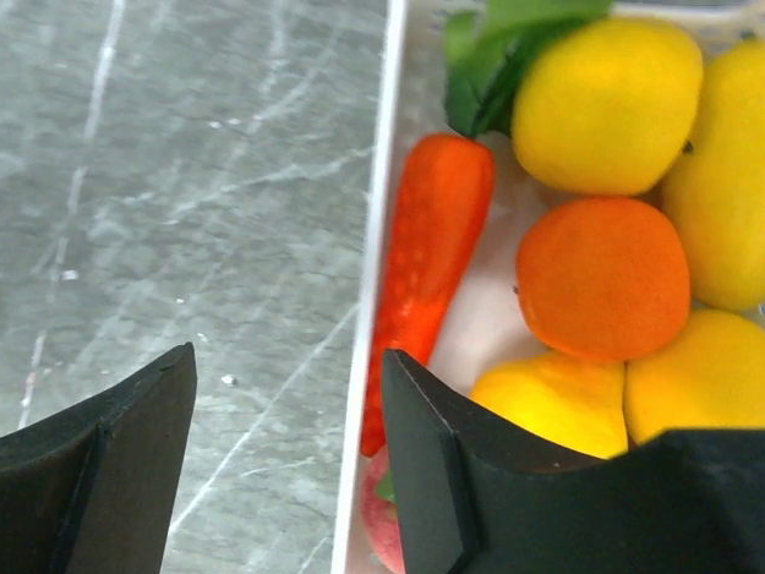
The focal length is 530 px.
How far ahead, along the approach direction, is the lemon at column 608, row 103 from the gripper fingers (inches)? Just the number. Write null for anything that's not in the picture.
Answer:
4.4
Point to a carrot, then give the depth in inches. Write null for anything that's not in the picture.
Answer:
column 430, row 246, 9.9in
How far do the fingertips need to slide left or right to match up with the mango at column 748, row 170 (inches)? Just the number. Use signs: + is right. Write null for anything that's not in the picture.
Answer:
7.4
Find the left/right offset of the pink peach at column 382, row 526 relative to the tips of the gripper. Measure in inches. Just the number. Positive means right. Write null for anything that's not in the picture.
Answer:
1.6
